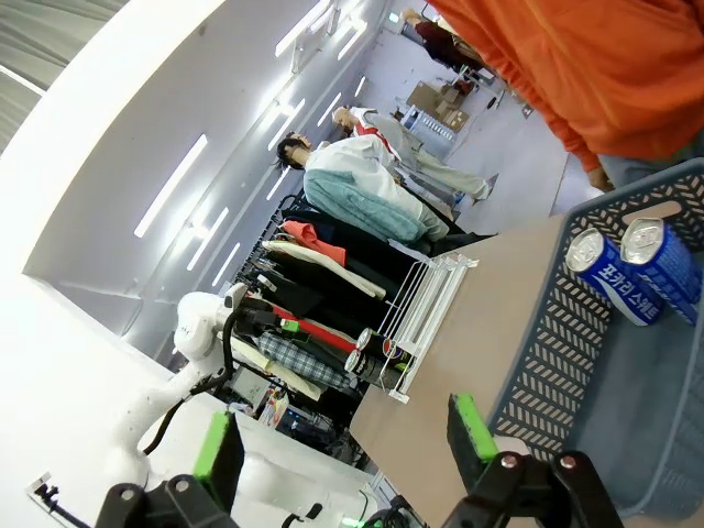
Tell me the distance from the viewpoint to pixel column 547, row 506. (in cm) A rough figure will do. 8 cm.
